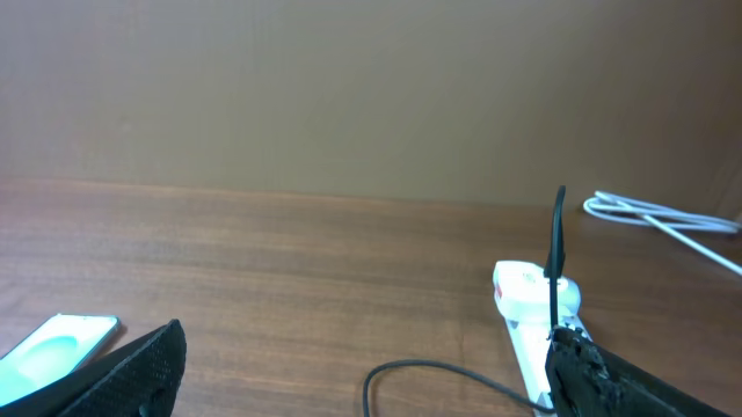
Question: Can you tell me the distance from the gripper's fingers to the phone seen at column 67, row 339?
Answer: Approximately 35.7 cm.

